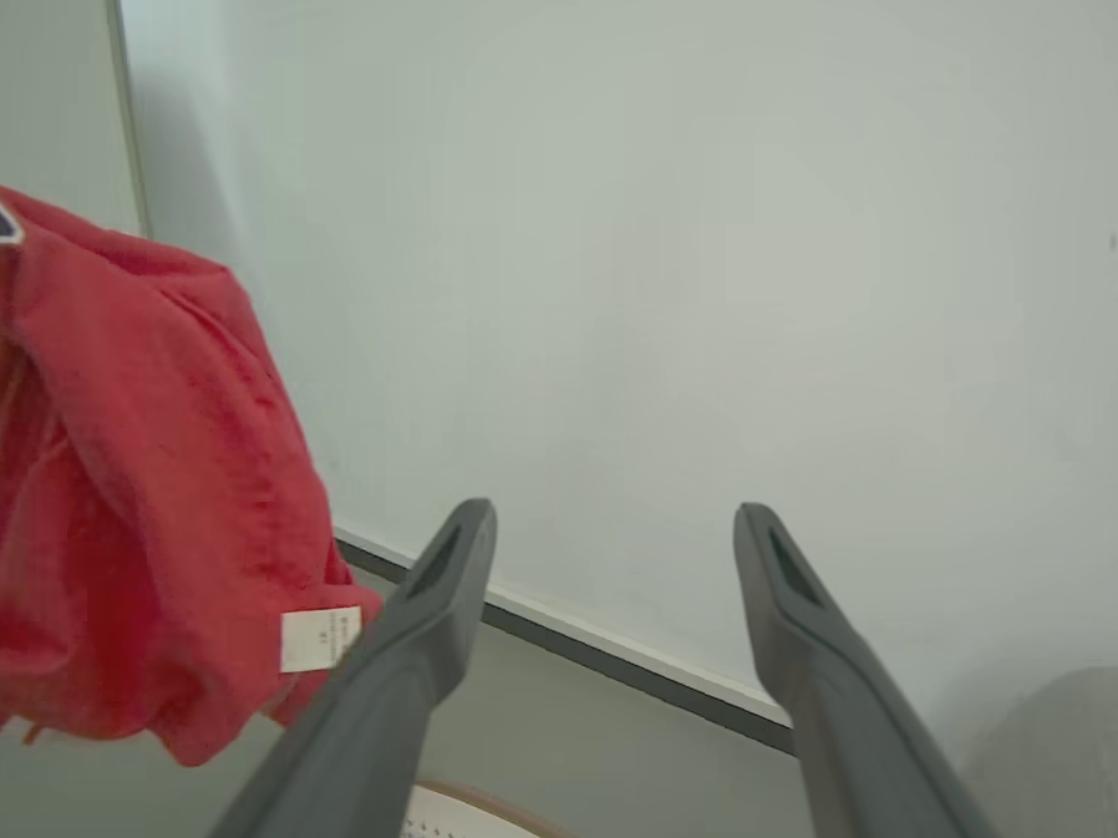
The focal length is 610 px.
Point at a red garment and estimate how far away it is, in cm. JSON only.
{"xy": [146, 548], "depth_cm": 19.7}
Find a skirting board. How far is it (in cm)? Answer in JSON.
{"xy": [732, 704], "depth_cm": 72.4}
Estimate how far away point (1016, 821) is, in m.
0.389
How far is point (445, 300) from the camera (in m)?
0.735
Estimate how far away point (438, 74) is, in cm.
63.7
